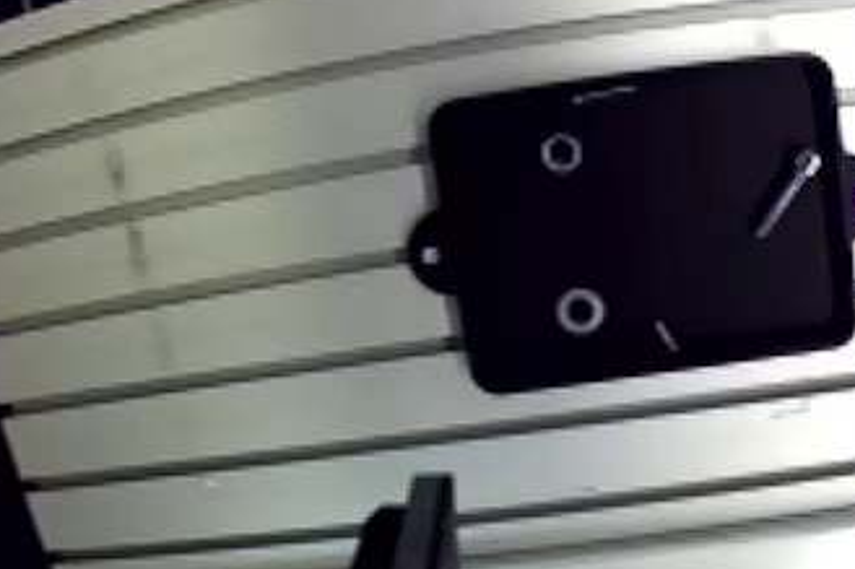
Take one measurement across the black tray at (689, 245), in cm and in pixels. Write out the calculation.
Physical span ~ 15.0 cm
Edge pixels: (622, 73), (663, 369)
Apparent span = sqrt((663 - 622)**2 + (369 - 73)**2) = 299 px
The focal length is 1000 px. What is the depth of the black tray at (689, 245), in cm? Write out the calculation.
Distance from the camera = focal length * physical span / apparent span = 1000 * 15.0 / 299 = 50.2 cm
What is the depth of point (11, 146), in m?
0.506
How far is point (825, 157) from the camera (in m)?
0.471
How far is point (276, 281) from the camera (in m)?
0.521
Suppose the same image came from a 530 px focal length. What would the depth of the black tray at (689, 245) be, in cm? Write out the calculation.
Distance from the camera = focal length * physical span / apparent span = 530 * 15.0 / 299 = 26.6 cm
